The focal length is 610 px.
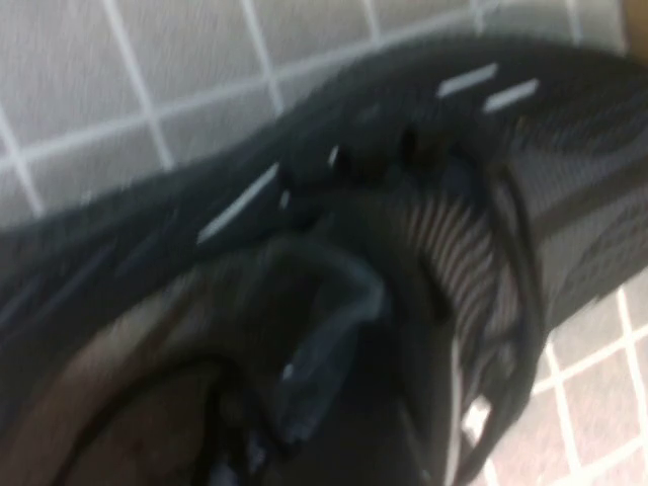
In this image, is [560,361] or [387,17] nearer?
[387,17]

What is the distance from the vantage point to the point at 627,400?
10.56 inches

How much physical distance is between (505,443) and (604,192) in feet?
0.385

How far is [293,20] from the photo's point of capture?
0.195 m

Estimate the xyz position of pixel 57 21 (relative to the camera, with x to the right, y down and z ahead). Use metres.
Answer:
(-0.073, -0.065, 0.173)

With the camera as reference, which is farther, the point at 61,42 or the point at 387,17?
the point at 387,17

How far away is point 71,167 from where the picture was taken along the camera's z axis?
0.180 m

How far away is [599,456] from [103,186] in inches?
9.13

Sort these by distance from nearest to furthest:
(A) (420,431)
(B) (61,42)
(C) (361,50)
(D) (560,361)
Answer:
(A) (420,431), (B) (61,42), (C) (361,50), (D) (560,361)

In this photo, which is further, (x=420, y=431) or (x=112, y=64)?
(x=112, y=64)

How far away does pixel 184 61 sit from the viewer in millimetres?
186

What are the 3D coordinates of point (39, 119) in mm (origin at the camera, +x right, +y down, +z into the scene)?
(-79, -37, 175)

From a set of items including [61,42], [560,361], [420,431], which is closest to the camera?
[420,431]

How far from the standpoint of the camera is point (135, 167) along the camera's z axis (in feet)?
0.610

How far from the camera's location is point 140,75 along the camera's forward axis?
0.182 metres

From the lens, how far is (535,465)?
256 mm

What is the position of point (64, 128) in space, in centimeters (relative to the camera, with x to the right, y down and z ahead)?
(-7.3, -3.6, 17.8)

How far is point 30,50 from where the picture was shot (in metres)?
0.172

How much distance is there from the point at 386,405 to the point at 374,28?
16.1 centimetres

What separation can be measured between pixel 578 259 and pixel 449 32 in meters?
0.091

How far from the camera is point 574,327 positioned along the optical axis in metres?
0.252

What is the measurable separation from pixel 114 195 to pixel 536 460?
198mm

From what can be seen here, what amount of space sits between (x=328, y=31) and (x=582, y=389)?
0.587 ft
